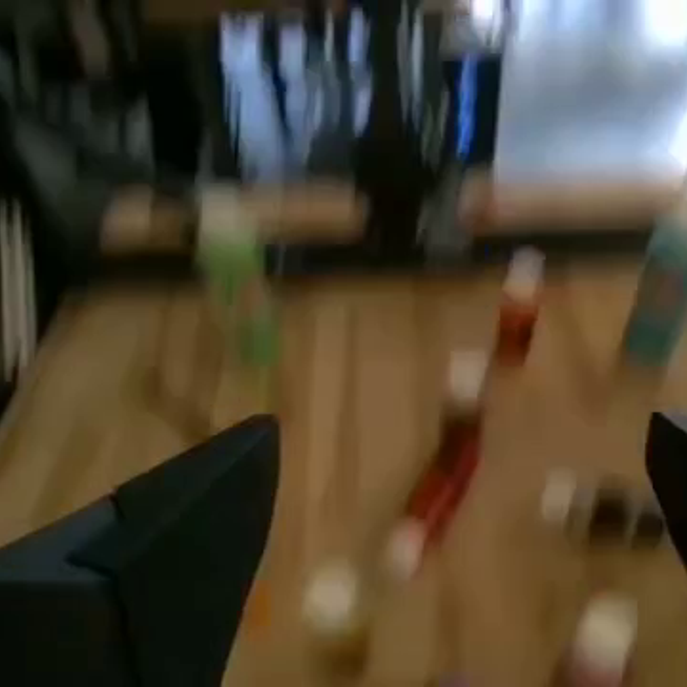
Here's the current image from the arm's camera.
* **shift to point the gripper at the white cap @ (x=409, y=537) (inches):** left 0.7, down 9.0
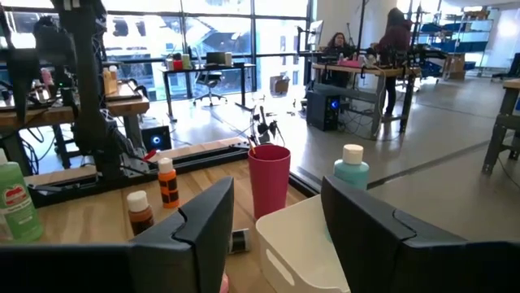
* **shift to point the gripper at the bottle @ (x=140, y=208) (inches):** left 7.4, down 6.8
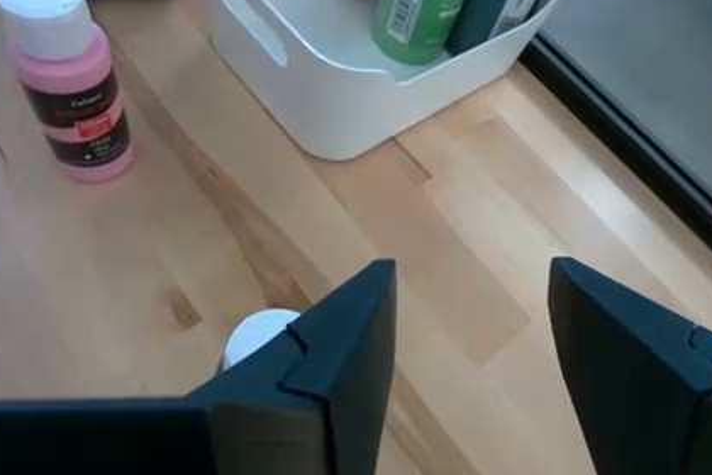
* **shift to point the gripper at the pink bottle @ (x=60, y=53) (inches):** left 5.8, up 1.3
